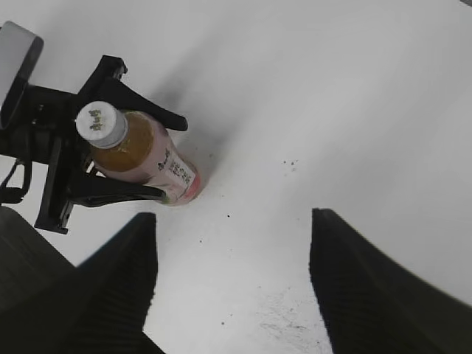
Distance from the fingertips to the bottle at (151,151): 7.0 in.
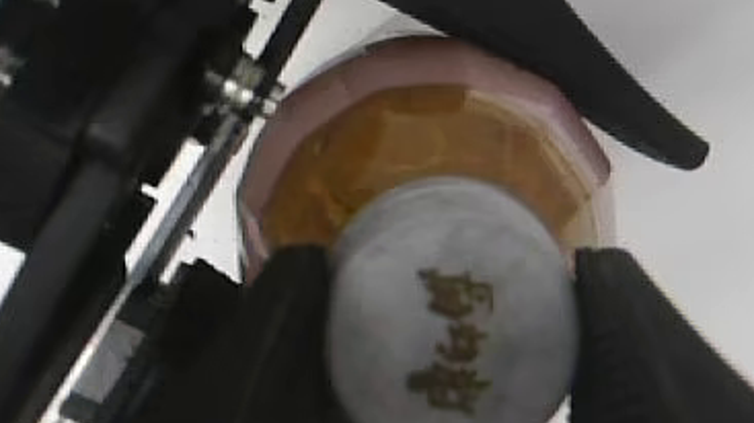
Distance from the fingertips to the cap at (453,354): 0.7 in.
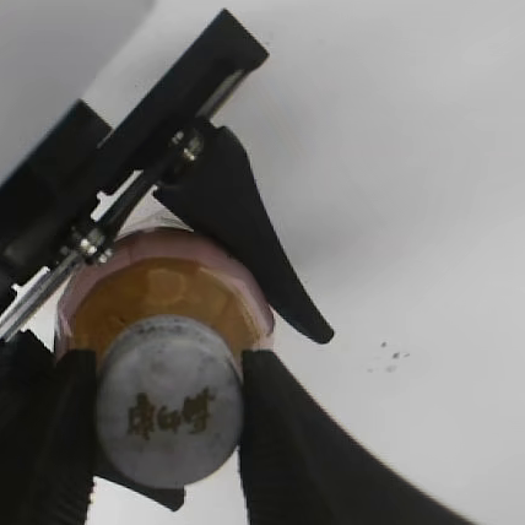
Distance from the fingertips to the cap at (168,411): 0.4 in.
